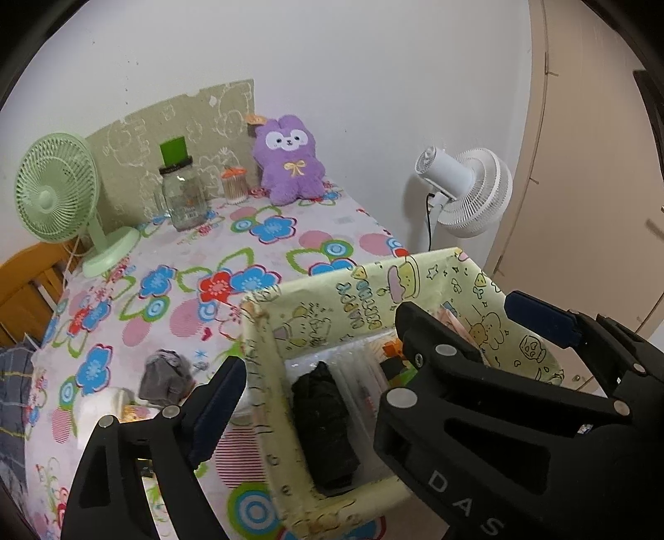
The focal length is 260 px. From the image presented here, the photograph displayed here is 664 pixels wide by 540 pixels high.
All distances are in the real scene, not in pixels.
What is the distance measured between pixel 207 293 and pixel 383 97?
0.65 meters

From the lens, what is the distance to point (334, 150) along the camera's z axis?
60.8 centimetres

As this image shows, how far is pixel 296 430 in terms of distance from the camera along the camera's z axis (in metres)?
0.16

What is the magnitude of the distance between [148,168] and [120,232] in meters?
0.17

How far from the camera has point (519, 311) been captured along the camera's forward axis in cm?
12.5

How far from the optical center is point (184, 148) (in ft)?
1.20

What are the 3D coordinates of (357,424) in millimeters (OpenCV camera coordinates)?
(17, 97, 167)

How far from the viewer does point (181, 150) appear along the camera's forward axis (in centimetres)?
36.0

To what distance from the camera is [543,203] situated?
75.1 centimetres

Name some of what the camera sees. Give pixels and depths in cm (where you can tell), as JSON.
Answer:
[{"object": "clear plastic pack", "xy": [361, 378]}, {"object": "table", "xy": [270, 249], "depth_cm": 38.5}]

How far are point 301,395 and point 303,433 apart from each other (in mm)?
31

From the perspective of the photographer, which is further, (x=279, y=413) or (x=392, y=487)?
(x=279, y=413)

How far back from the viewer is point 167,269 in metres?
0.36

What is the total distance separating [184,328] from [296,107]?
54.0 centimetres

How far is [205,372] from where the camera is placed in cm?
23.4

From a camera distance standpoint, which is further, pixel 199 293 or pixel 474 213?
pixel 474 213

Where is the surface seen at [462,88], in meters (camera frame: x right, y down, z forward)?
(0.416, -0.660, 0.559)

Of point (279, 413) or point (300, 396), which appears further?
point (300, 396)
